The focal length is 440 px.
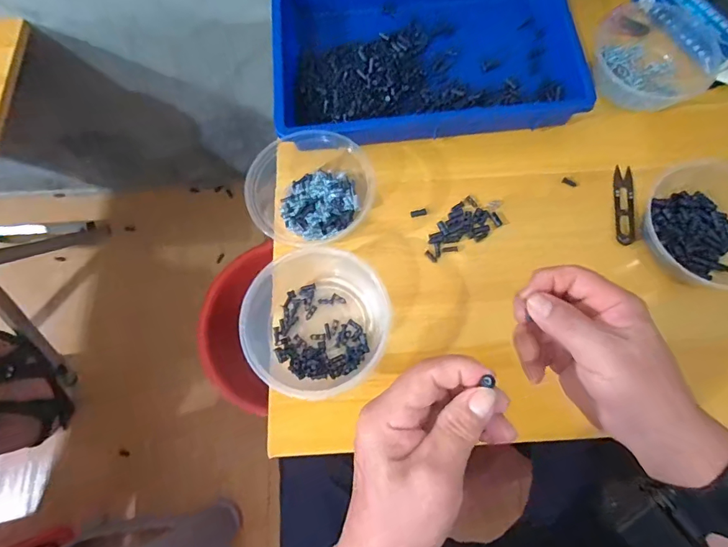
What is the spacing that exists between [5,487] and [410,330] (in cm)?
102.4

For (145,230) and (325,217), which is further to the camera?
(145,230)

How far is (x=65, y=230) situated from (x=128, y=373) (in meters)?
0.366

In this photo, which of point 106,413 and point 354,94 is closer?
point 354,94

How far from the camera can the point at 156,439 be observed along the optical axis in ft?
3.243

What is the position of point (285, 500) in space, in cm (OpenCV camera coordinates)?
(-8.2, 24.0, 48.6)

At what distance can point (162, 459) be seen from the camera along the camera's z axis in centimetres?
97.3

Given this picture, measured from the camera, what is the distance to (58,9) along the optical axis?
0.632 meters

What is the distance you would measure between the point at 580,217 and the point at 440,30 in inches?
12.22

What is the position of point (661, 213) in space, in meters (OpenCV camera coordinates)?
(0.334, -0.068, 0.472)

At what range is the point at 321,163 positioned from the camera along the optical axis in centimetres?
54.6

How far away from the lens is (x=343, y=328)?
477 millimetres

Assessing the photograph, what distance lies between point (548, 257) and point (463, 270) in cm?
9.9

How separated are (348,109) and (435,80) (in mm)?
124

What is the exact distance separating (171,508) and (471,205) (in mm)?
867

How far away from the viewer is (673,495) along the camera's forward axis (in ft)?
0.906

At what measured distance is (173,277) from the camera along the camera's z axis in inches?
41.70

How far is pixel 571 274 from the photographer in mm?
296

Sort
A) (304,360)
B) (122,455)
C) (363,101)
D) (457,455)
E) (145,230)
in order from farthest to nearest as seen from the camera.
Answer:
1. (145,230)
2. (122,455)
3. (363,101)
4. (304,360)
5. (457,455)

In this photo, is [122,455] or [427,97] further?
[122,455]

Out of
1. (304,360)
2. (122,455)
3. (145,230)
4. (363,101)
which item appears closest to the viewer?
(304,360)

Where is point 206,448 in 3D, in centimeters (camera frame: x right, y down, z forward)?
(-33.4, 37.1, 98.1)

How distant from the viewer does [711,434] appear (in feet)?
0.855
